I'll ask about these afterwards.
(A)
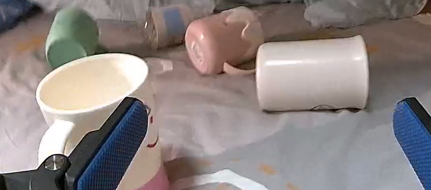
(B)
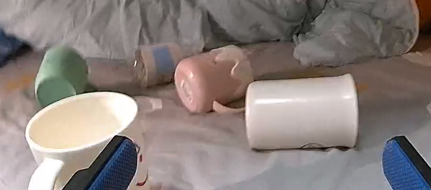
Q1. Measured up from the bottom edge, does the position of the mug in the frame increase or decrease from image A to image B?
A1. decrease

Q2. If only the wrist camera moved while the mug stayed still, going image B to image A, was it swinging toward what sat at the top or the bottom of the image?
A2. the bottom

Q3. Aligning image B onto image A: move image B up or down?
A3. up

